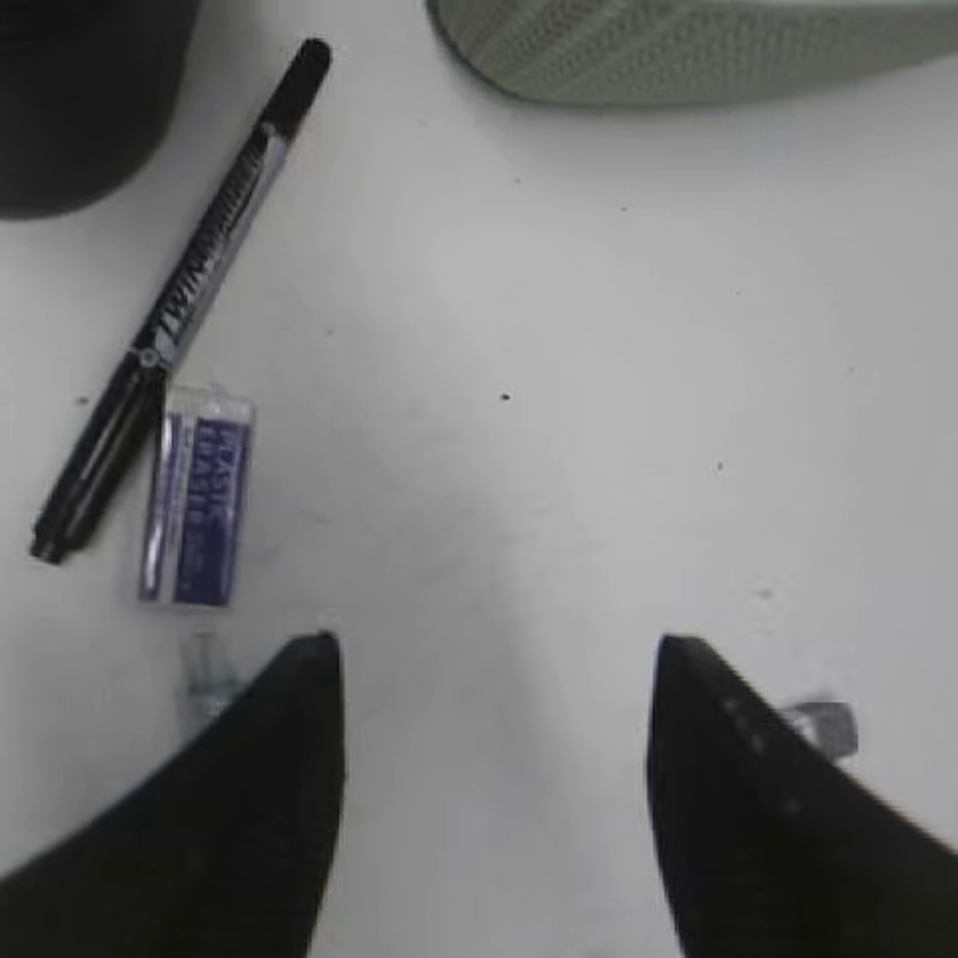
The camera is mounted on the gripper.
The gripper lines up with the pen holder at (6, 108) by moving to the left.
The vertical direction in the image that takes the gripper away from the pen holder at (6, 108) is down.
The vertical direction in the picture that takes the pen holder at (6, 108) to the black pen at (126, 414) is down.
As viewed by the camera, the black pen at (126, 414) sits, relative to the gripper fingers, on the left.
